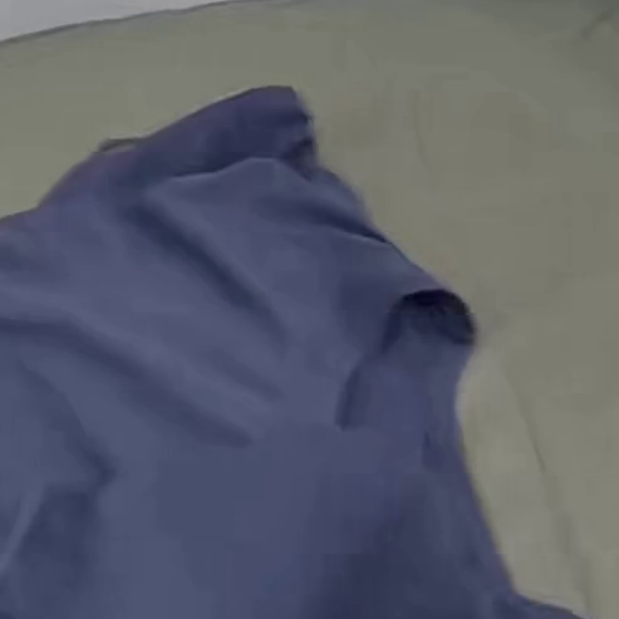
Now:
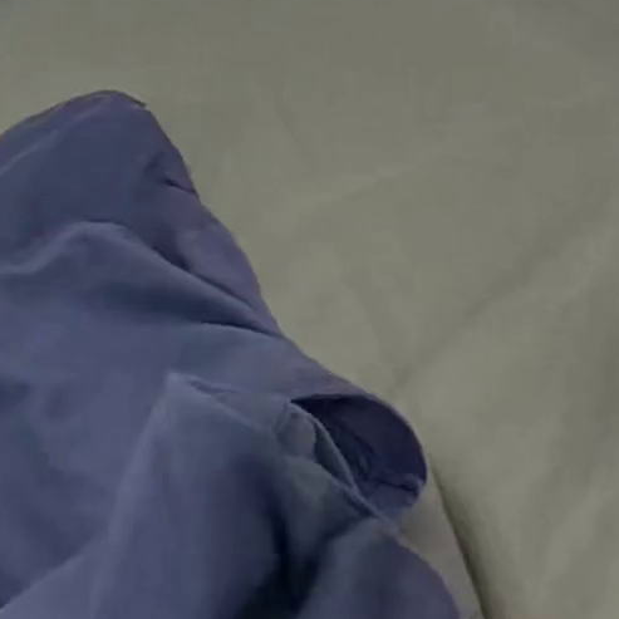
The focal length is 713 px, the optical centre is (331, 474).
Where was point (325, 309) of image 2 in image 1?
[441, 278]
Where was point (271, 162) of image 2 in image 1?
[407, 180]
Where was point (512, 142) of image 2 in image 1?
[585, 196]
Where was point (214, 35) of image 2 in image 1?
[362, 81]
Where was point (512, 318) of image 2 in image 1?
[569, 303]
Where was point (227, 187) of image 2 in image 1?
[373, 191]
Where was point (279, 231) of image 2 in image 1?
[411, 226]
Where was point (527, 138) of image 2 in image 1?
[597, 195]
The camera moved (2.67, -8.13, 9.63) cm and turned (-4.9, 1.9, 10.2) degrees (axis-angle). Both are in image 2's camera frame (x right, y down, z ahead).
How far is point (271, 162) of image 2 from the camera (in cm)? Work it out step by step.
Match in image 1: (407, 180)
Lens distortion: too large to triangulate
Depth by eye ≈ 32.5 cm
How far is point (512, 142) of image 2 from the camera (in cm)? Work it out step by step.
Match in image 1: (585, 196)
Lens distortion: too large to triangulate
Depth by eye ≈ 30.9 cm
